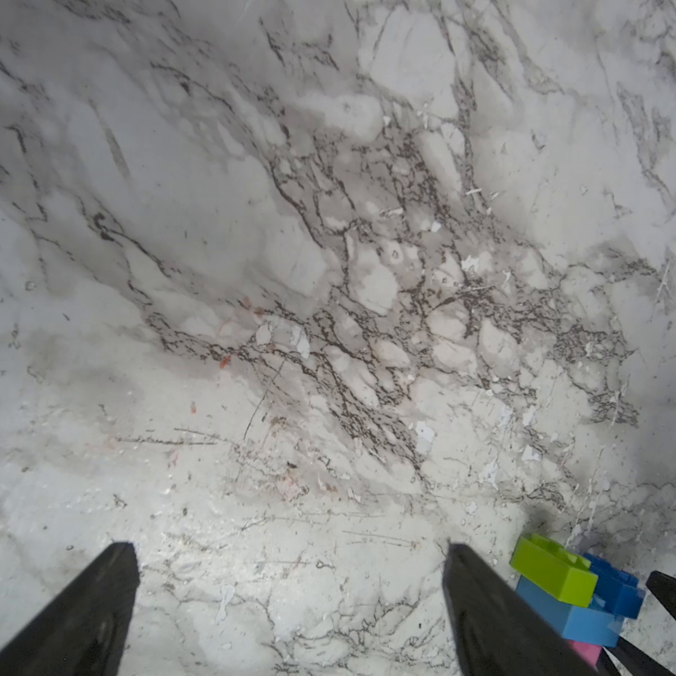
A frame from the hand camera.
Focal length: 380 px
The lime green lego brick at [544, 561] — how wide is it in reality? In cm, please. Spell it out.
three centimetres
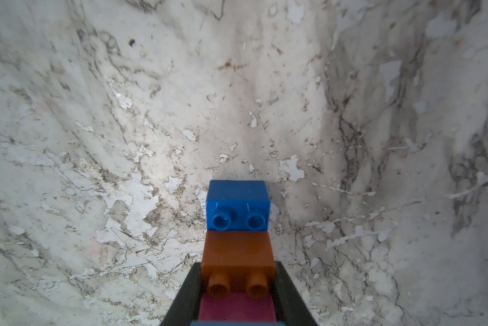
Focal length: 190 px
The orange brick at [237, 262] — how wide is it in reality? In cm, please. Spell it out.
three centimetres
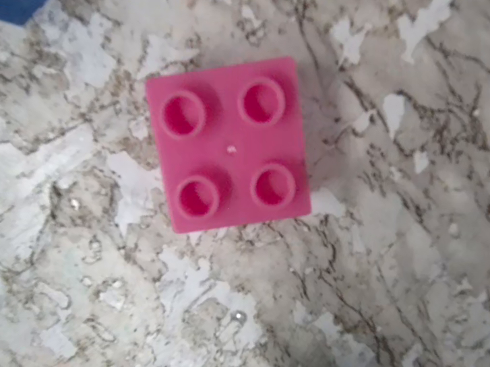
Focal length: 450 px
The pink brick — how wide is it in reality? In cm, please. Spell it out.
three centimetres
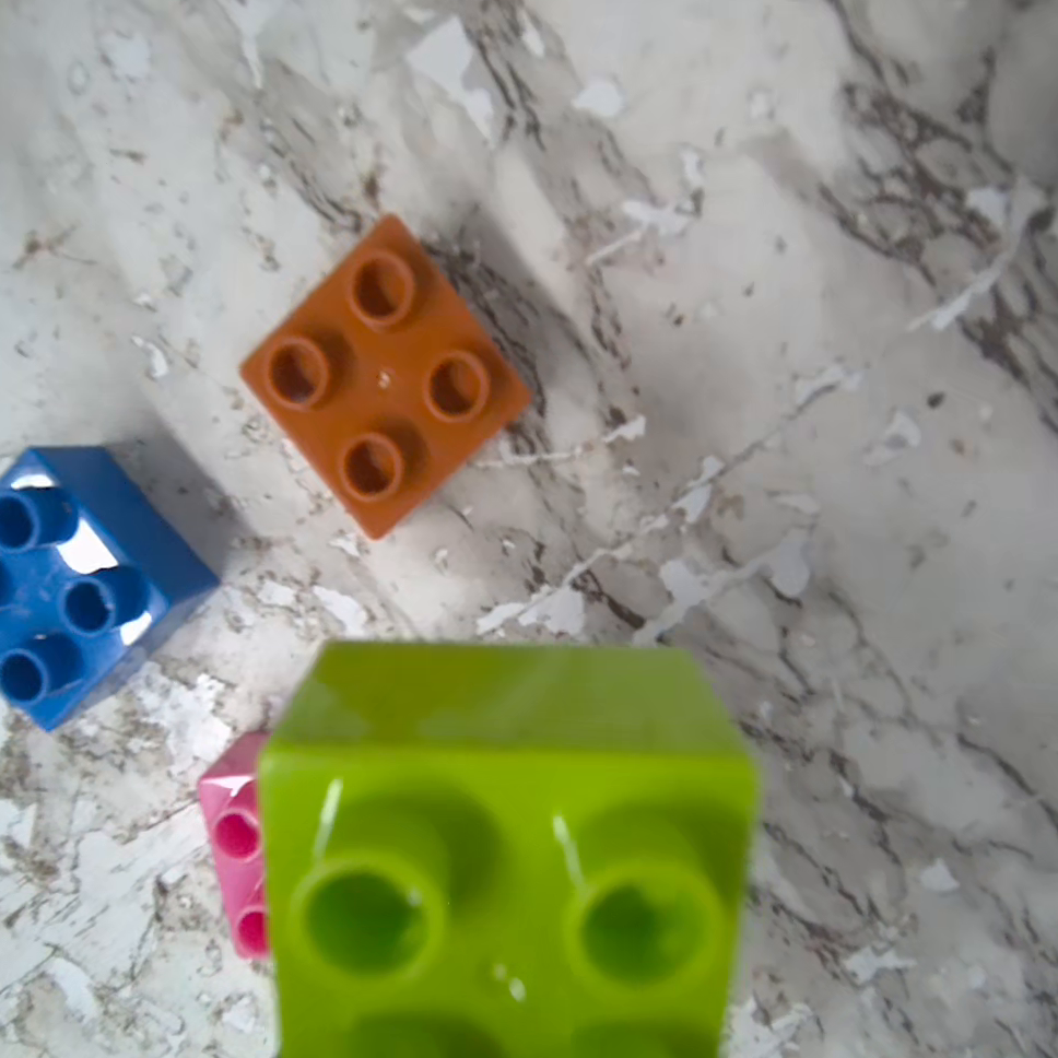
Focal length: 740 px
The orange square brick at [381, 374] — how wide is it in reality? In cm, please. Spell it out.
three centimetres
